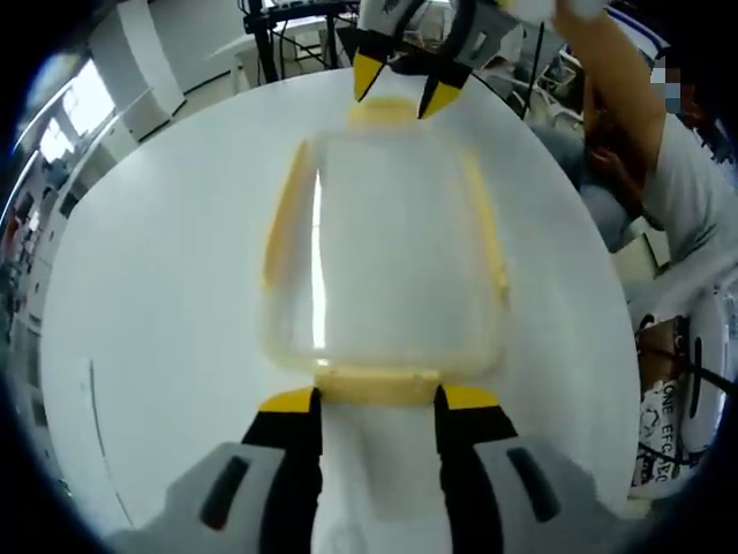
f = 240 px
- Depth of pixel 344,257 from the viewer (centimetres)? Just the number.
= 15.1
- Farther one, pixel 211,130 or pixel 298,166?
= pixel 211,130
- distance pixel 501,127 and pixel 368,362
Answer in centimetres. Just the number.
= 27.8
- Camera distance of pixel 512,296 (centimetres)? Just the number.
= 13.8
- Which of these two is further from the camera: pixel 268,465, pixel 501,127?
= pixel 501,127
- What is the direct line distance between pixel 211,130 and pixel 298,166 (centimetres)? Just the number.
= 20.2
